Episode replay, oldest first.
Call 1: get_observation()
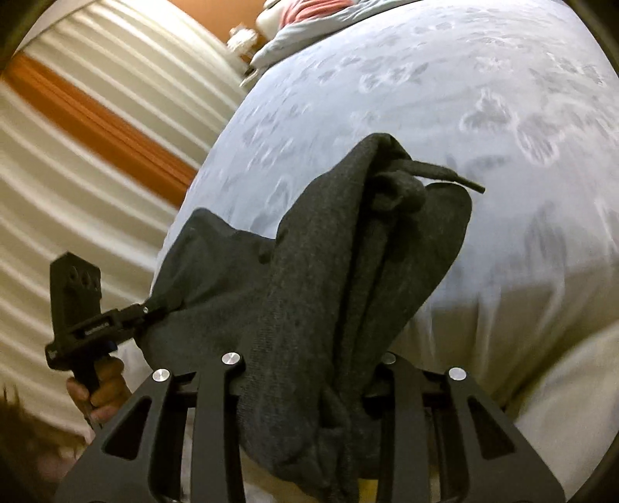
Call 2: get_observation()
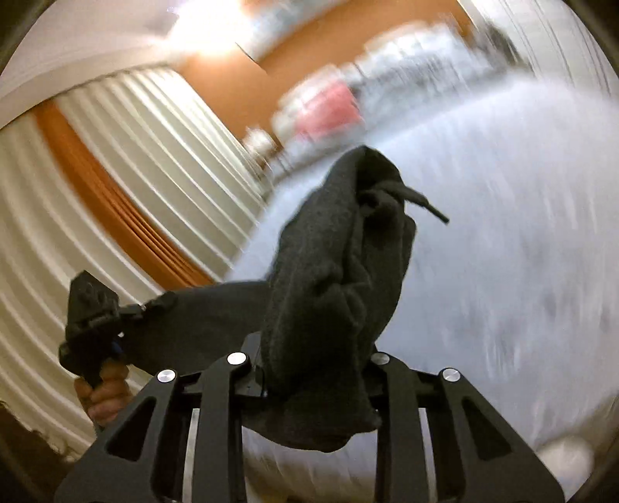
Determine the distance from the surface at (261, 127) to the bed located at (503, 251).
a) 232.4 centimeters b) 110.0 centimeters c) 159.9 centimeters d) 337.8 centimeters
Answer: a
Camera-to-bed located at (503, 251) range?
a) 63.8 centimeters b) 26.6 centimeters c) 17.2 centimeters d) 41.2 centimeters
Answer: b
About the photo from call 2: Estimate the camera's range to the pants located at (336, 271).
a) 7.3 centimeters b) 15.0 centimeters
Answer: a
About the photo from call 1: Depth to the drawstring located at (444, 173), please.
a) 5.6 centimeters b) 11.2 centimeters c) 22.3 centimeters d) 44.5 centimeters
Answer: b
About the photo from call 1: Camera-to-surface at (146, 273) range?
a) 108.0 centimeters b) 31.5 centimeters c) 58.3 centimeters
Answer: a
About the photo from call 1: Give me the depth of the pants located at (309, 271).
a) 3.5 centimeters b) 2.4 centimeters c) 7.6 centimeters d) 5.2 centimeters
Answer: c
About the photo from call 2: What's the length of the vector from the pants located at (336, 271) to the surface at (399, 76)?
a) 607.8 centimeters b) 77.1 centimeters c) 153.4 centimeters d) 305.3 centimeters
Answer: c
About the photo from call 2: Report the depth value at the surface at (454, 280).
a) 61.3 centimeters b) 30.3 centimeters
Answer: b
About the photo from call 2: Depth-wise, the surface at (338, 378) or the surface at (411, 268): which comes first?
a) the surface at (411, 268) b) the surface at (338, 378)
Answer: b
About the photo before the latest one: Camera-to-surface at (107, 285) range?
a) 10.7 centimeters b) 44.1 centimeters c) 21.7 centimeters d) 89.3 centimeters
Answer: d
